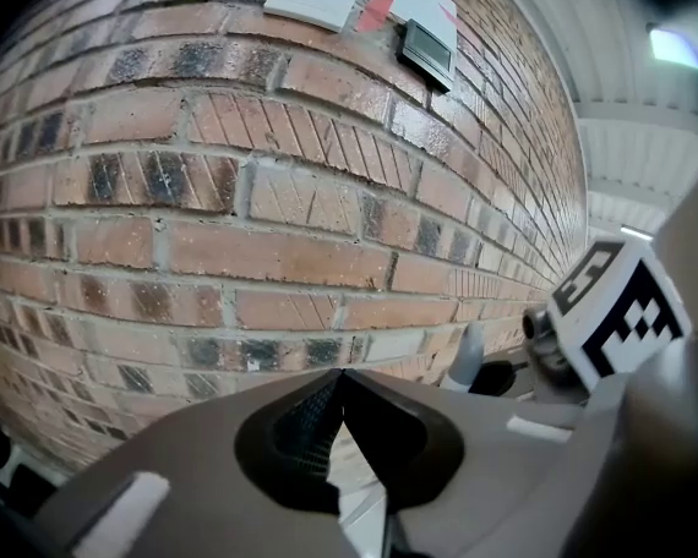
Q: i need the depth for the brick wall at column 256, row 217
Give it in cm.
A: roughly 15.5 centimetres
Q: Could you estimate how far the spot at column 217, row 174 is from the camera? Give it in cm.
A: roughly 12.8 centimetres
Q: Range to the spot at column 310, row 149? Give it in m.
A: roughly 0.153 metres
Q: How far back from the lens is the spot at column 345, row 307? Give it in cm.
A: roughly 22.7 centimetres
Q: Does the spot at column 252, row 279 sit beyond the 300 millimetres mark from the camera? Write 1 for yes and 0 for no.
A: 0
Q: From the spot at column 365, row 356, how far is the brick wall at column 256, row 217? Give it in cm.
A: roughly 24.0 centimetres
